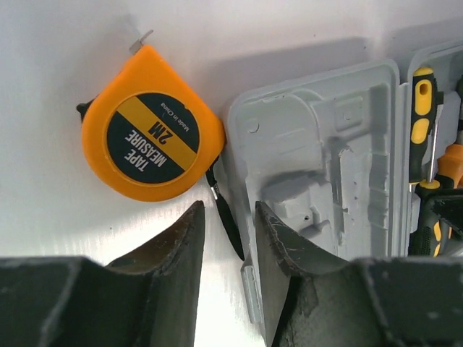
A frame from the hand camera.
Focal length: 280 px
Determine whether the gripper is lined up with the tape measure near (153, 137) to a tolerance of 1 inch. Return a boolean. false
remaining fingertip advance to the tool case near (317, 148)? 2.1 inches from the fingertips.
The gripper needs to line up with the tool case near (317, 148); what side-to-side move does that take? Roughly 2.3 inches right.
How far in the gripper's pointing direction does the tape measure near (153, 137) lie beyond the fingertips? Close to 0.4 inches.
